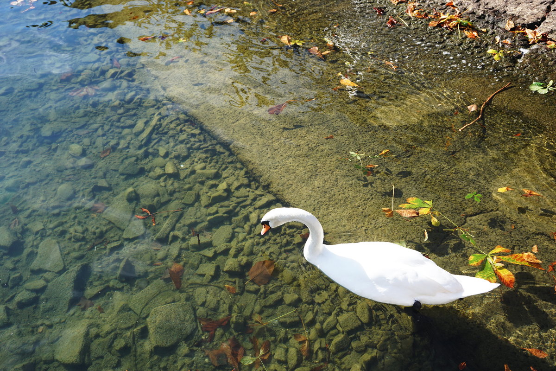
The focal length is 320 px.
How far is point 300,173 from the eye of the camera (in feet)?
11.9

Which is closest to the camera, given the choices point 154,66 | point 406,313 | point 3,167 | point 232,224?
point 406,313

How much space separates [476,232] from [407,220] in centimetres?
62

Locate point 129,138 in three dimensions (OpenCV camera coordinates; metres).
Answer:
(-2.08, -0.66, 4.42)

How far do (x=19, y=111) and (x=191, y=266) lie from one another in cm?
404

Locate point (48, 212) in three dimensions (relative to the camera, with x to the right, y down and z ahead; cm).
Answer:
(-267, 32, 368)

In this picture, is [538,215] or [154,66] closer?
[538,215]

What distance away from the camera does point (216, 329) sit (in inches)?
110

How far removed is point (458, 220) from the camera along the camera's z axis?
3107mm

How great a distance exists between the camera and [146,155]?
4195mm

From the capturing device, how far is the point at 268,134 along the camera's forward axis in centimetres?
402

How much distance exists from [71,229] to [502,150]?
16.2ft

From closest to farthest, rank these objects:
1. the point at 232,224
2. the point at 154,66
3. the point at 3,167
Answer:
the point at 232,224 < the point at 3,167 < the point at 154,66

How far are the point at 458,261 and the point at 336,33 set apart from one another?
4.00m

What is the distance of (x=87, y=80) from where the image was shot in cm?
528

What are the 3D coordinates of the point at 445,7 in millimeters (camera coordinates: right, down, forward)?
(2598, -2764, 4906)

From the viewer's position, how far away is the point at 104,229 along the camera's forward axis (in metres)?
3.52

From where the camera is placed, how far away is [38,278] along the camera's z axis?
10.4 feet

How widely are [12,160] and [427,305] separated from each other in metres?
5.25

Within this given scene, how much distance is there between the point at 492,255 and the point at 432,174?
106 cm

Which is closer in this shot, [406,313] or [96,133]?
[406,313]

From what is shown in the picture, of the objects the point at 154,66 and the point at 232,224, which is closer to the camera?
the point at 232,224

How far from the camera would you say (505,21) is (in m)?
4.41
